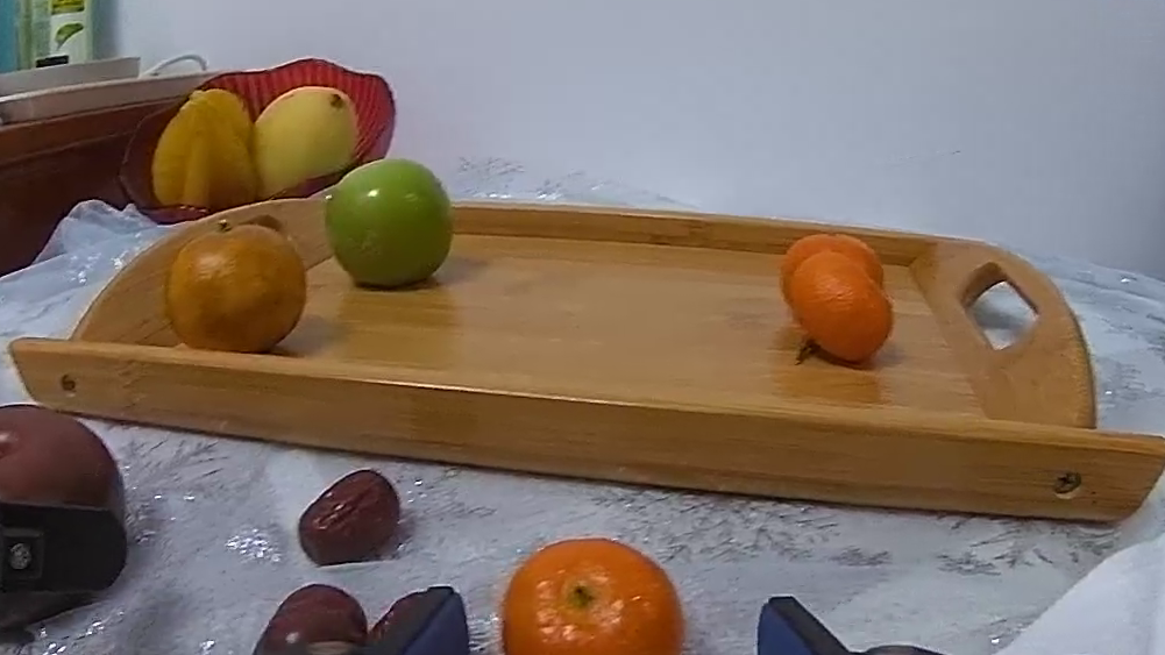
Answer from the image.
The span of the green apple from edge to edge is 5.8 cm.
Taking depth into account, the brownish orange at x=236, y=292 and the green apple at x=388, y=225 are 9.8 cm apart.
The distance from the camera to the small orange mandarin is 15.7 cm.
